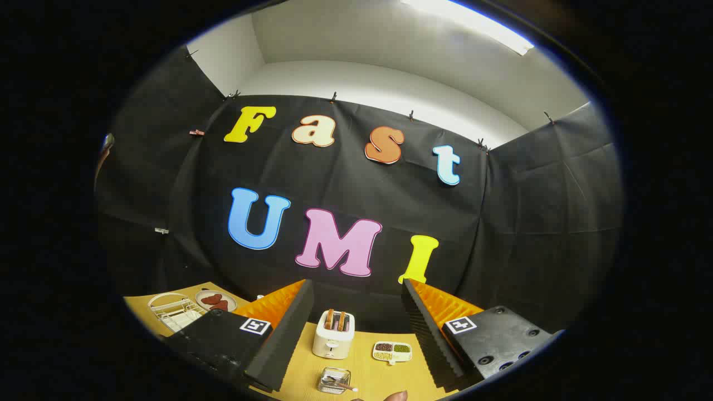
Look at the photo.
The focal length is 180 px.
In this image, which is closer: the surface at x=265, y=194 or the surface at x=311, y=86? The surface at x=265, y=194
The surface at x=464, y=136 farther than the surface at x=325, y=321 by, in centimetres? Approximately 54.1 centimeters
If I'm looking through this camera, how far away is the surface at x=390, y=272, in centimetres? Approximately 79.4 centimeters
